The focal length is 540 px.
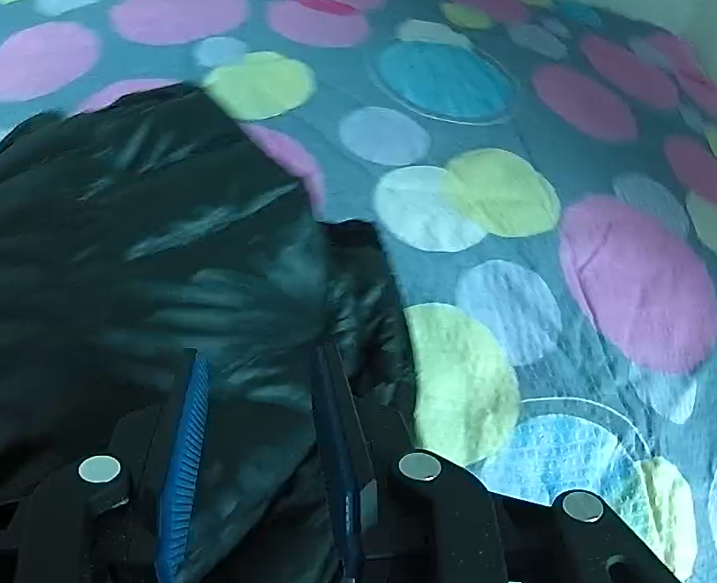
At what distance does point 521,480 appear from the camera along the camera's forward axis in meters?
0.27

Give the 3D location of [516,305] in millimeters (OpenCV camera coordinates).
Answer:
(105, 10, 347)

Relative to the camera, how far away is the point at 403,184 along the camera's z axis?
0.40 meters

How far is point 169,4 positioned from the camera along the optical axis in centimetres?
52.0

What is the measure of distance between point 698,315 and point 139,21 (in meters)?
0.60

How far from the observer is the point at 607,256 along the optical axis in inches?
15.36

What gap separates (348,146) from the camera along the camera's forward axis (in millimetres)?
419

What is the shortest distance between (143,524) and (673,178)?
0.57 meters

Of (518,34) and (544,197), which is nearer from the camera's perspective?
(544,197)

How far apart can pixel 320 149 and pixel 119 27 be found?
0.922 feet

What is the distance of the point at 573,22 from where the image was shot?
67.5 centimetres

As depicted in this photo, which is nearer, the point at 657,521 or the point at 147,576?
the point at 147,576

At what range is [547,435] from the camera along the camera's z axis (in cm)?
28.9

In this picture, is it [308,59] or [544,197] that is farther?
[308,59]

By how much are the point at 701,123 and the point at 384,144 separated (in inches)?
18.57

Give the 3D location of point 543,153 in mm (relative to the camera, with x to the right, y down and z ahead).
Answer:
(170, -118, 459)

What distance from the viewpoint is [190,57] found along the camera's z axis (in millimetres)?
463
